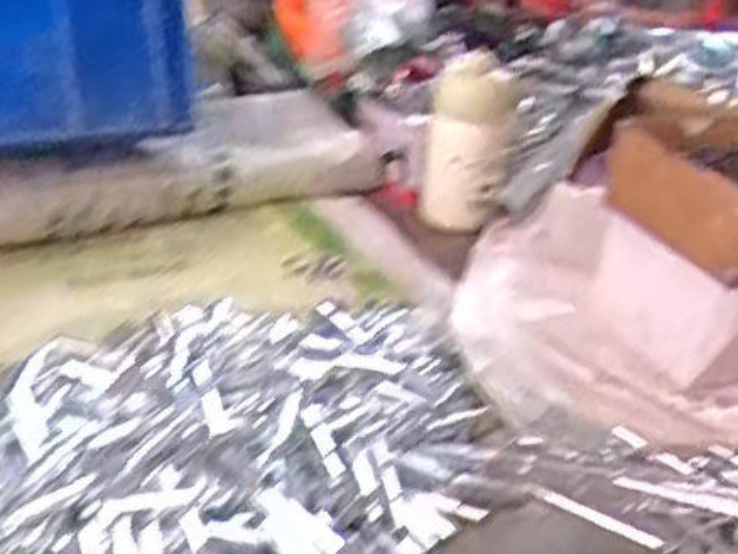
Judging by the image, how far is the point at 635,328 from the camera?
0.677 m

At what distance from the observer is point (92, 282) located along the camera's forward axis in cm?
73.0

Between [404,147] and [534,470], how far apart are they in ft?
1.329

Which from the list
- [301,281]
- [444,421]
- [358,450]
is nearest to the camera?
[358,450]

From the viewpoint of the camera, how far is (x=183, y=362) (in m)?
0.561

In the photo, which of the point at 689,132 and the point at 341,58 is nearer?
the point at 689,132

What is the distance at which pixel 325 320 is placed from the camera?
0.653 m

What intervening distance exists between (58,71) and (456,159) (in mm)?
323

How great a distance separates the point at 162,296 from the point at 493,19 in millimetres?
574

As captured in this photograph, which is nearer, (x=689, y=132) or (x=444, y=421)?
(x=444, y=421)

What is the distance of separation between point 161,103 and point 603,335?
374mm

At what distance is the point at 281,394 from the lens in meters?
0.553

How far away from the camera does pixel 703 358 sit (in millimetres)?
640

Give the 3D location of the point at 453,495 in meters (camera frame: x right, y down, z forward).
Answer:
(0.046, 0.119, 0.527)

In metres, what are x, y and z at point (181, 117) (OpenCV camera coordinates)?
(-0.143, -0.122, 0.747)

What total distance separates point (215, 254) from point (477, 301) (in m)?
0.212

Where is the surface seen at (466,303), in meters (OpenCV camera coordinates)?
(0.073, 0.020, 0.725)

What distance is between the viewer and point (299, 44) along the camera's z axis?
0.957 meters

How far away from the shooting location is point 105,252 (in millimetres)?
761

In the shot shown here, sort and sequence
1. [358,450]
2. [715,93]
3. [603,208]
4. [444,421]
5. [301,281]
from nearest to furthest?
1. [358,450]
2. [444,421]
3. [603,208]
4. [301,281]
5. [715,93]

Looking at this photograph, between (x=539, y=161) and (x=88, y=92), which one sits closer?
(x=88, y=92)

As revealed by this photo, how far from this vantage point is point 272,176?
0.803 metres

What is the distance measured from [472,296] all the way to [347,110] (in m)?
0.274
